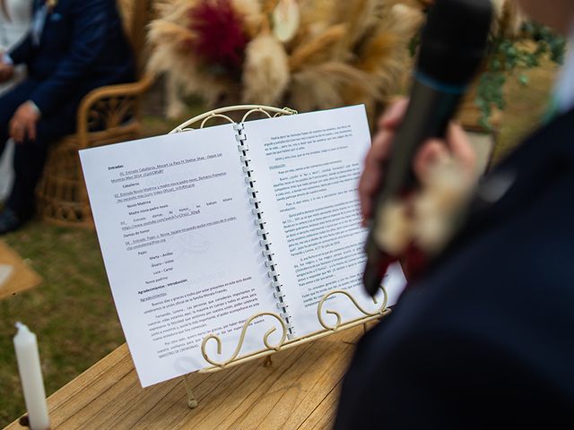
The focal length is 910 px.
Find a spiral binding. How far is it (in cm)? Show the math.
Pixel: (262, 230)
Edge pixels: (235, 124), (291, 338)
Size in pixels = sqrt((291 - 235)^2 + (338 - 124)^2) = 221 px
Physical size ≈ 27.9 cm
Distance from the camera = focal length * physical size / size in pixels = 910 * 27.9 / 221 = 114.9 cm
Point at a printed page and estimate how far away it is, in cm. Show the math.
Pixel: (178, 246)
Edge pixels: (157, 137), (202, 366)
Size in pixels = sqrt((202 - 157)^2 + (366 - 137)^2) = 233 px
Physical size ≈ 28.2 cm
Distance from the camera = focal length * physical size / size in pixels = 910 * 28.2 / 233 = 110.1 cm
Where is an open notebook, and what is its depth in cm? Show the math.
Pixel: (230, 232)
Edge pixels: (109, 283), (360, 173)
Size in pixels = sqrt((360 - 109)^2 + (283 - 173)^2) = 274 px
Physical size ≈ 33.9 cm
Distance from the camera = focal length * physical size / size in pixels = 910 * 33.9 / 274 = 112.6 cm
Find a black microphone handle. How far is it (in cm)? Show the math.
Pixel: (401, 159)
Edge pixels: (365, 287), (437, 86)
Size in pixels = sqrt((437 - 365)^2 + (287 - 86)^2) = 214 px
Physical size ≈ 16.6 cm
Distance from the camera = focal length * physical size / size in pixels = 910 * 16.6 / 214 = 70.6 cm
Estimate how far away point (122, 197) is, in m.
1.07
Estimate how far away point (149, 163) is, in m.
1.09
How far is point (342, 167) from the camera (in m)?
1.22
